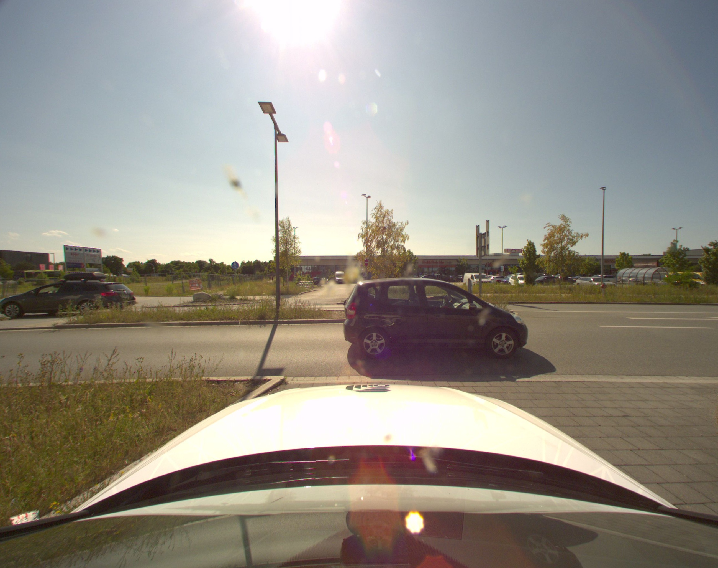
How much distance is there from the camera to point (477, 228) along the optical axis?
1753 centimetres

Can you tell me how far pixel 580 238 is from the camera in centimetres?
2180

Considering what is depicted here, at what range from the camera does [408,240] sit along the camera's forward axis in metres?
24.5

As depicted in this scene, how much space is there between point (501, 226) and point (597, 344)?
49709mm

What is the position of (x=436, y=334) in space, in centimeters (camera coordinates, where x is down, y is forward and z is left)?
(98, 513, -139)

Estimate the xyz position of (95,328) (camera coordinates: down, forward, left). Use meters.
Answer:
(1.41, 8.30, 8.30)

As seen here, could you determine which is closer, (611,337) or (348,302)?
(348,302)

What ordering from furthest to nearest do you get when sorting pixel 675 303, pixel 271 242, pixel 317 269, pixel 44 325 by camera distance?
pixel 317 269, pixel 271 242, pixel 675 303, pixel 44 325

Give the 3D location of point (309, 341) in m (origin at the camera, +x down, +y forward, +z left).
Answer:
(1.42, 6.56, 1.34)

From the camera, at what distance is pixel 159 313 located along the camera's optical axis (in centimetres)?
941

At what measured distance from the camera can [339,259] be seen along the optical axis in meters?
64.1

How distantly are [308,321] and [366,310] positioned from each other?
413cm

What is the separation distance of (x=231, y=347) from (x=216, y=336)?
1470mm

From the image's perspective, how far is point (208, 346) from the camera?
6.09 metres

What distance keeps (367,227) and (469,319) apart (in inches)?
796

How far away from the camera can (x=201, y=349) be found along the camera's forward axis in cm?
598

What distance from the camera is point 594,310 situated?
456 inches

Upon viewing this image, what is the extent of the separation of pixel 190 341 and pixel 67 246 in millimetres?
15185

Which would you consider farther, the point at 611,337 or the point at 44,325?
the point at 44,325

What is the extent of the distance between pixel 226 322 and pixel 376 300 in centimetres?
577

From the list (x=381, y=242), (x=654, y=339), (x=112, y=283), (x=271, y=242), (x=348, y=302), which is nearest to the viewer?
(x=348, y=302)

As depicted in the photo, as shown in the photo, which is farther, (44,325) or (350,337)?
(44,325)

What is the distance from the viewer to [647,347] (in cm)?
583
